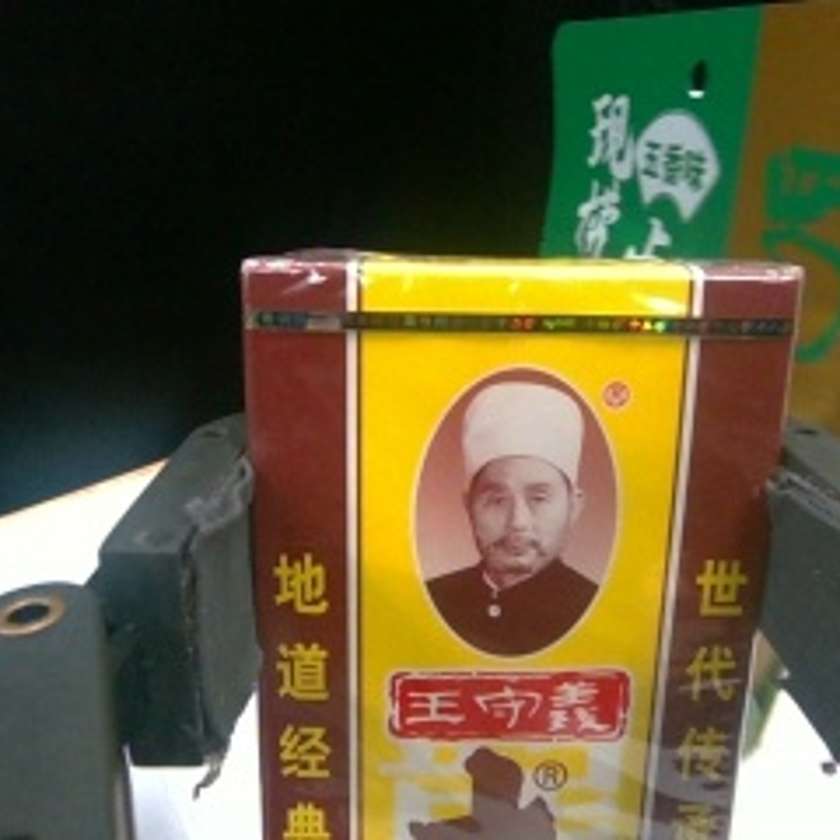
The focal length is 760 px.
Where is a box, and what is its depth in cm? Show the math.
Position in the image: (519, 411)
Edges: (257, 546), (764, 546)
Size in the image = 764 - 257 = 507 px
Real size ≈ 5.8 cm
Depth = focal length · real size / size in the image = 760 · 5.8 / 507 = 8.7 cm
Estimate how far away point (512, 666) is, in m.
0.09
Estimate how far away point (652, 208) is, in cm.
21.5
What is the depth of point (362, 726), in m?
0.09
